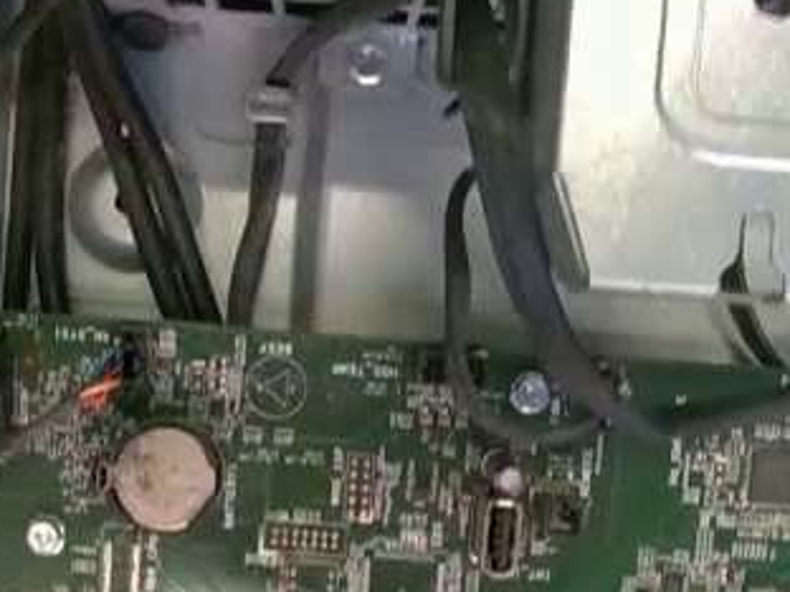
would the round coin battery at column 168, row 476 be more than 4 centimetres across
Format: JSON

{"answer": false}

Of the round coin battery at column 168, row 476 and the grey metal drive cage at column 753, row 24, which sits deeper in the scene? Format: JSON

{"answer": "round coin battery"}

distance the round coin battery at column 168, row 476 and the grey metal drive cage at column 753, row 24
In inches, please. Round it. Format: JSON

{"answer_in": 5}

